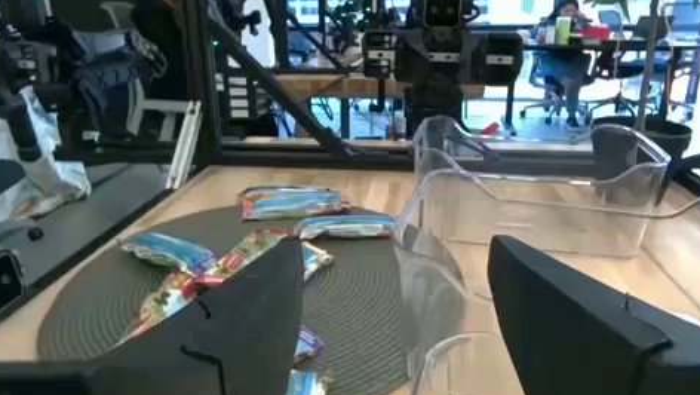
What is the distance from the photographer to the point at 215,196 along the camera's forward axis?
0.672 m

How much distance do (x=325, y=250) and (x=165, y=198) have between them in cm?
27.9

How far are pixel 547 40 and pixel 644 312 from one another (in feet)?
13.702

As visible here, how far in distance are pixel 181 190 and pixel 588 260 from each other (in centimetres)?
53.6

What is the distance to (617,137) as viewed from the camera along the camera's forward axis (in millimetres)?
582

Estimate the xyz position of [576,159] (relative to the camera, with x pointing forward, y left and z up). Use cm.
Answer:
(73.9, -35.2, 5.9)

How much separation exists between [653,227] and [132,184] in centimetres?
316.3

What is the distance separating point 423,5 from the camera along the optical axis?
1.783 feet

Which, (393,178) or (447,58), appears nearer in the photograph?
(447,58)

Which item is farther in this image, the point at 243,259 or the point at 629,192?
the point at 629,192

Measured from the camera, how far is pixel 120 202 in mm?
2900

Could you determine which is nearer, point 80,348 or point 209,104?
point 80,348

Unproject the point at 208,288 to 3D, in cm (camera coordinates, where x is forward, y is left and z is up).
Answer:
(42.4, 12.2, -7.9)

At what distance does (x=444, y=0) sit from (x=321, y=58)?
1582 millimetres

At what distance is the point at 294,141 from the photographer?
84.5cm

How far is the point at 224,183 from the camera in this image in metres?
0.726

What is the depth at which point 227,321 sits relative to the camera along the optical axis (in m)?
0.068

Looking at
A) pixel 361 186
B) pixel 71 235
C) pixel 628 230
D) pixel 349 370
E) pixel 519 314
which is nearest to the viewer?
pixel 519 314

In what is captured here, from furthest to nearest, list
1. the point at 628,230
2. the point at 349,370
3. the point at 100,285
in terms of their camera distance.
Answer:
the point at 628,230, the point at 100,285, the point at 349,370

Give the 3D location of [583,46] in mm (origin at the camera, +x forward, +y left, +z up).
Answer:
(3621, -1801, 1161)

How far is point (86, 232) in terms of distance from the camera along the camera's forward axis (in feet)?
8.225

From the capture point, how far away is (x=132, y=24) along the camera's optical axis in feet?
2.502

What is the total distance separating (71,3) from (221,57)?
237.0 cm
